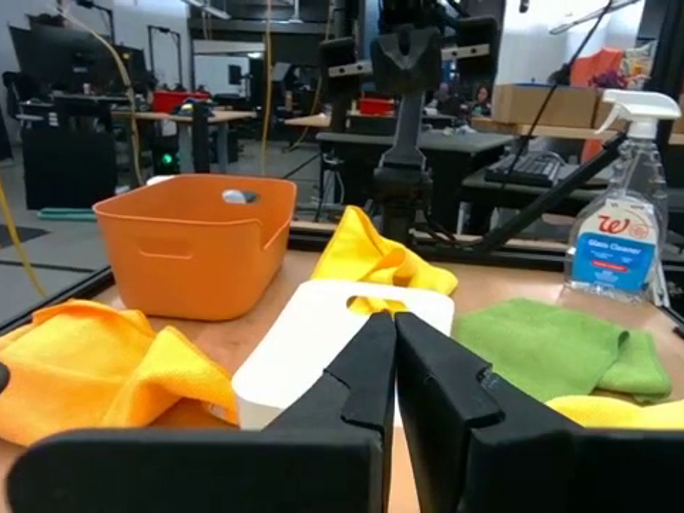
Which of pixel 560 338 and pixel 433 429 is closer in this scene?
pixel 433 429

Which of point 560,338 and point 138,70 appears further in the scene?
point 138,70

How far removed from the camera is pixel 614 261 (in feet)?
2.038

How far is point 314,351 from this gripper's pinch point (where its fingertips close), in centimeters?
21.6

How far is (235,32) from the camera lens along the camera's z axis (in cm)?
506.5

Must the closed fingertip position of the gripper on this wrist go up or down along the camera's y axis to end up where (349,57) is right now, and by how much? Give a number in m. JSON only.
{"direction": "up", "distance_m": 0.233}

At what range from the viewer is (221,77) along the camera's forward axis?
515.4cm

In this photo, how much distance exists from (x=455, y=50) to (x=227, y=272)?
0.333 m

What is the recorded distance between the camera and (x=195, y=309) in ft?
1.656

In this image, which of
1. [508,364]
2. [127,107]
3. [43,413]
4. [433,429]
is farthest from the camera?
[127,107]

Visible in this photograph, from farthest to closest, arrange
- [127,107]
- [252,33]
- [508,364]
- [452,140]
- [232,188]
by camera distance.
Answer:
[252,33], [127,107], [452,140], [232,188], [508,364]

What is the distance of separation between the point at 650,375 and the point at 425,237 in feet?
1.436

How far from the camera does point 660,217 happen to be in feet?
1.982

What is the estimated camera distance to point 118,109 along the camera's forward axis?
14.035ft

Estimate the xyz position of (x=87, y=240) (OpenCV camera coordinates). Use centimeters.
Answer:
(-188.6, -12.0, 344.1)

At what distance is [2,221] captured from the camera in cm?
373.6

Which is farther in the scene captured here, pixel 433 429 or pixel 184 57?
pixel 184 57

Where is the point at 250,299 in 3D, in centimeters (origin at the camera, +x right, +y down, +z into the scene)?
(-10.4, 4.9, 52.6)

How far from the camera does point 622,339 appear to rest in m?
0.468

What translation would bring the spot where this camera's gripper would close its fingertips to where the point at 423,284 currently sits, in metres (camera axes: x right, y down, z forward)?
(0.092, 0.015, 0.476)

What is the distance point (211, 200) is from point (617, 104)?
58.2cm

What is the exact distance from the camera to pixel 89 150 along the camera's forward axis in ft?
13.018

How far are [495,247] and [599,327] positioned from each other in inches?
10.76

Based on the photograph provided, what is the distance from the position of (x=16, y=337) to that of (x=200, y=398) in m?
0.197

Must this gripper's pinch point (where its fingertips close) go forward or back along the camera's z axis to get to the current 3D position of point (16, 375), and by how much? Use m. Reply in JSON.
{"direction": "forward", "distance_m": 0.217}

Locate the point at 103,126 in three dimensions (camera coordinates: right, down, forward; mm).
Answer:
(-2162, -1180, 4208)

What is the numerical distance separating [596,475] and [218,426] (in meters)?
0.349
